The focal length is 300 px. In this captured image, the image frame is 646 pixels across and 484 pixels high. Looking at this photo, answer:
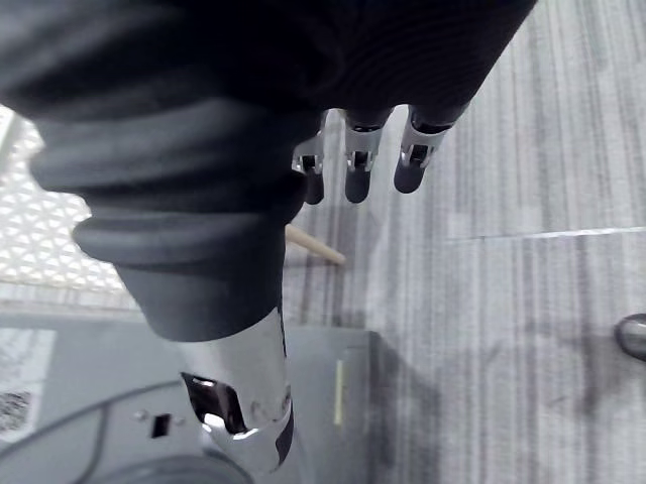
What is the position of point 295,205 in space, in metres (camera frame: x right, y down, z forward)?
(-0.004, -0.009, 0.060)

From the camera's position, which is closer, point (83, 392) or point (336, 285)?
point (83, 392)

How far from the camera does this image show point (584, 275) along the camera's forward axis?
1.508 feet

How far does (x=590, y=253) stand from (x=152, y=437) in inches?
23.76

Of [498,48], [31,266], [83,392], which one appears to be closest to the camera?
[498,48]

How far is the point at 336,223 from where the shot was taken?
2.317 feet

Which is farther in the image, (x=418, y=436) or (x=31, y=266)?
(x=418, y=436)

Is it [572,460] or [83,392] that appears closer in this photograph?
[83,392]

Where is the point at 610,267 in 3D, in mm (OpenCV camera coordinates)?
(436, 22, 447)

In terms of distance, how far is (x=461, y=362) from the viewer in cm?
51.6

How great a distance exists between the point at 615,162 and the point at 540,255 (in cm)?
18.0

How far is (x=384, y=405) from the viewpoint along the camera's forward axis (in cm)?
56.3

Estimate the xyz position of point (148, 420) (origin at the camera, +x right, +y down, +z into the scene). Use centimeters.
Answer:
(-11.9, 12.1, 22.0)

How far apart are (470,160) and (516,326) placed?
0.309m

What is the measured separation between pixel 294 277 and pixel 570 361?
0.522 meters

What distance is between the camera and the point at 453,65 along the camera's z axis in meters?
0.065

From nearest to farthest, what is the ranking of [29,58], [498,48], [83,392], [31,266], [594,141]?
[29,58] → [498,48] → [83,392] → [31,266] → [594,141]

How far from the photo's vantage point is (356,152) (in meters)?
0.153

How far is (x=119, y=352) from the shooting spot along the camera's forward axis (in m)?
0.206

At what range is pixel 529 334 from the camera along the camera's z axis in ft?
1.570

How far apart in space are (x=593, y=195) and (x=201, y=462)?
24.96 inches

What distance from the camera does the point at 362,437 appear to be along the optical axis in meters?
0.530

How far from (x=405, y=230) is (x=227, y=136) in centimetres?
60.7
